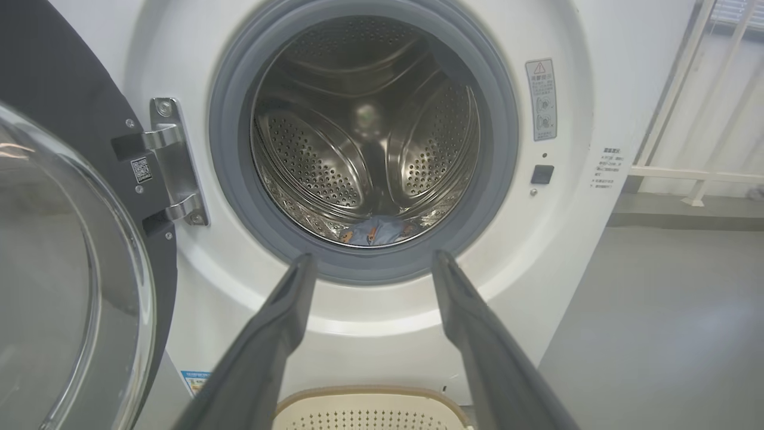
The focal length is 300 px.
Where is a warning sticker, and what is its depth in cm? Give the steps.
Pixel: (539, 70)
Edges: (538, 59), (547, 138)
Apparent size = √((547 − 538)² + (138 − 59)²) = 80 px
True size ≈ 8.0 cm
Depth = focal length × true size / apparent size = 300 × 8.0 / 80 = 30.0 cm
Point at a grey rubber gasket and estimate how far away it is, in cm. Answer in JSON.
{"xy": [354, 266], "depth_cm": 39.3}
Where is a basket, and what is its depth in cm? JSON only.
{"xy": [343, 408], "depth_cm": 44.6}
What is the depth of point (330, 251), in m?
0.41
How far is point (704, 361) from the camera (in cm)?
62.4
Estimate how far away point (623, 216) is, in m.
1.21
